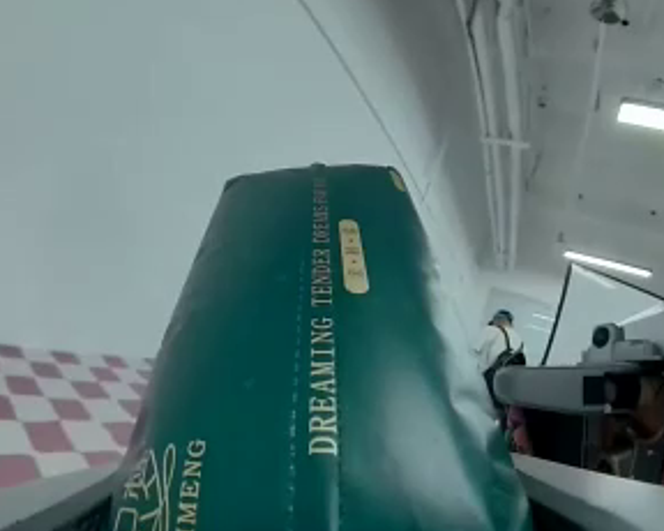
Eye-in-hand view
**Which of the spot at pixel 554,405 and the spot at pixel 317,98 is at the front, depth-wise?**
The spot at pixel 554,405.

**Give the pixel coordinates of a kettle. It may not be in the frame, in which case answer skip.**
skip

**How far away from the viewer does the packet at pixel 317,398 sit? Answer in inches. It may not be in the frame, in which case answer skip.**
3.1in.

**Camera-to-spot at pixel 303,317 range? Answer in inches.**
3.7in.

